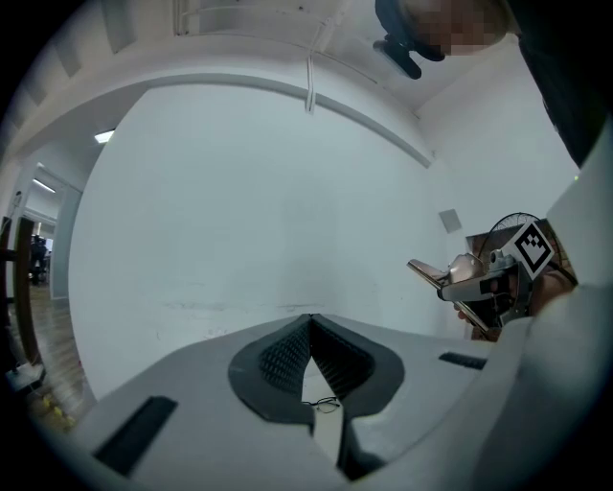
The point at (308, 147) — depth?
58.8 centimeters
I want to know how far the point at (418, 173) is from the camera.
95.2 centimeters
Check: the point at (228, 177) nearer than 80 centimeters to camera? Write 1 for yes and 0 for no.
1
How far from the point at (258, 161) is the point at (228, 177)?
13.1 centimeters
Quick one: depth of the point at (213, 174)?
43.0 centimeters
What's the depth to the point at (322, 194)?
56.9 centimeters
